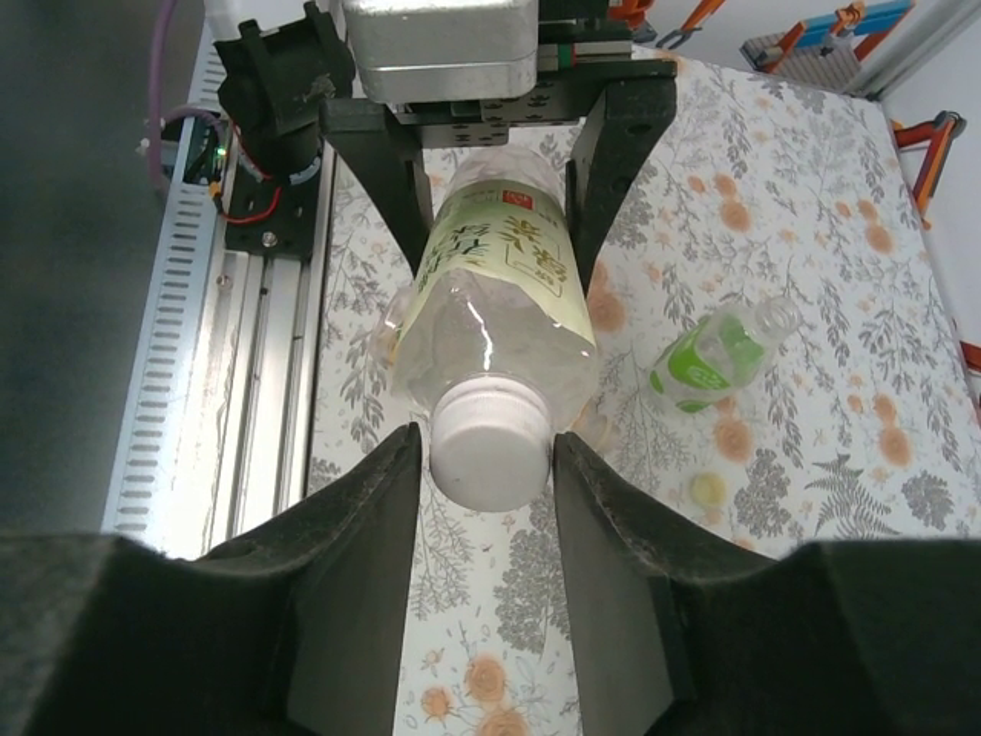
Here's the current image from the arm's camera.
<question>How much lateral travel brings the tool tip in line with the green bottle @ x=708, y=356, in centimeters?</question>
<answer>right: 16.8 centimeters</answer>
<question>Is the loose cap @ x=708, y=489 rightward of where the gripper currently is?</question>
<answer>yes</answer>
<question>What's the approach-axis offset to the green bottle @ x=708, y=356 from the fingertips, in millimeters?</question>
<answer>around 226 millimeters</answer>
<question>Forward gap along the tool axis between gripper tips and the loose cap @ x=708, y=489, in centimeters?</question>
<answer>around 18.3 centimeters</answer>
